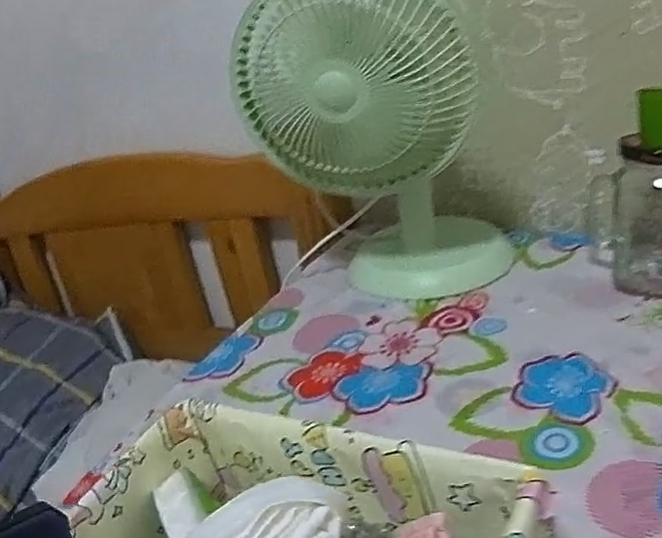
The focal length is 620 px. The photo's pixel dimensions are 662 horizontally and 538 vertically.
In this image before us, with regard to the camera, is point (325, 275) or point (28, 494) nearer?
point (325, 275)

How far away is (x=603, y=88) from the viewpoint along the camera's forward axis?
578 mm

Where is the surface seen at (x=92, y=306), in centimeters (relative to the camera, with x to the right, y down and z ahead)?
(-46.5, 5.4, 113.2)

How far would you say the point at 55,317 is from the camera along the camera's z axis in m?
1.067

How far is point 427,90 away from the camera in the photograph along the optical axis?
0.459 metres

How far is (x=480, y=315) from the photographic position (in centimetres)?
52.3

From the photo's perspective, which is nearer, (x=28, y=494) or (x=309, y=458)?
(x=309, y=458)

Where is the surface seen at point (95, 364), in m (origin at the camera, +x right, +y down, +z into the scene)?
(-0.398, 0.140, 0.970)

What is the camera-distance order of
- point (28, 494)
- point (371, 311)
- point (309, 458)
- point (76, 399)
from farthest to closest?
1. point (76, 399)
2. point (28, 494)
3. point (371, 311)
4. point (309, 458)

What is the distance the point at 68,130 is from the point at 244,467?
0.892 m

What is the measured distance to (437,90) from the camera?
0.459 metres

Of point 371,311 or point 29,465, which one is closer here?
point 371,311

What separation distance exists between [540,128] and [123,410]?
547 millimetres

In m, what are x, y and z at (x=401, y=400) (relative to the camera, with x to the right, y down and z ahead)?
(0.051, 0.095, 0.436)

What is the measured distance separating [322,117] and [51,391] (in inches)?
26.61

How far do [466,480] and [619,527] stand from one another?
0.423ft

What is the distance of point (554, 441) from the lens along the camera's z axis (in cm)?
36.0

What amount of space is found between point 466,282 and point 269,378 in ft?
0.684

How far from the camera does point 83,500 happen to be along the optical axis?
254 mm

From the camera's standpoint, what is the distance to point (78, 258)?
1093 mm

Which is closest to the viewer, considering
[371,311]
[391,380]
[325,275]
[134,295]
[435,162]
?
[391,380]

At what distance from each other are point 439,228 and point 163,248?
0.482m

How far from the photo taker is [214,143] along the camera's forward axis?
85.7 cm
